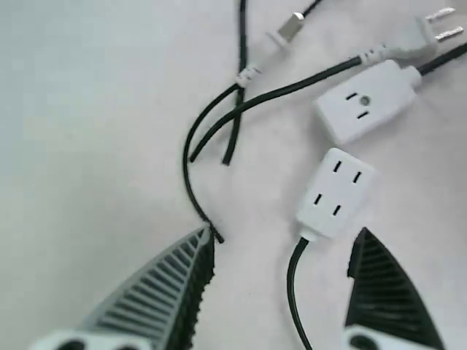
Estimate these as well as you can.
If a horizontal line swept up the image from its bottom edge, which would it touch first, the two-outlet socket at <336, 192> or the loose plug at <430, 33>? the two-outlet socket
If this photo were mirrored left-to-right, would the loose plug at <430, 33> then appear to the left of the two-outlet socket at <336, 192>? yes
If x increases rightward in the image, is the image x of the two-outlet socket at <336, 192> minus the image x of the loose plug at <430, 33> negative or positive? negative
Ranking the objects by how close they appear to the image's bottom edge, closest first, does the loose plug at <430, 33> rank above the two-outlet socket at <336, 192>? no
